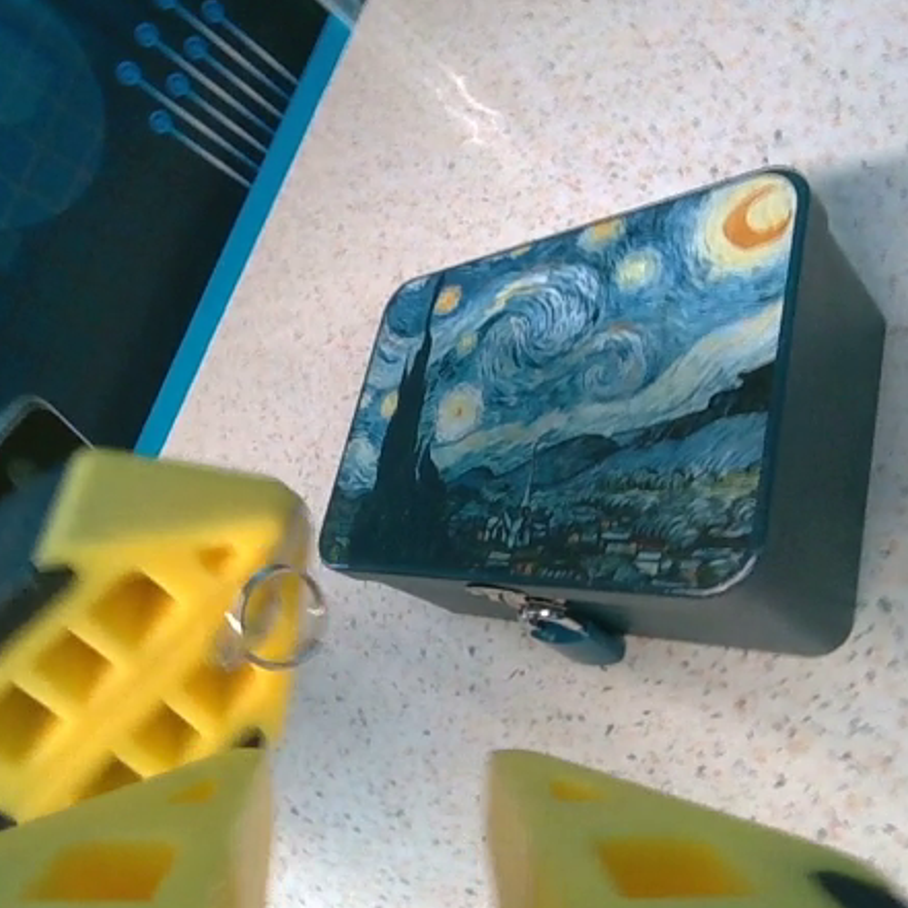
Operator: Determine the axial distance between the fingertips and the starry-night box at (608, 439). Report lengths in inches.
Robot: approximately 6.0 in
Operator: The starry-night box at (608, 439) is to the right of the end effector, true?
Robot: yes
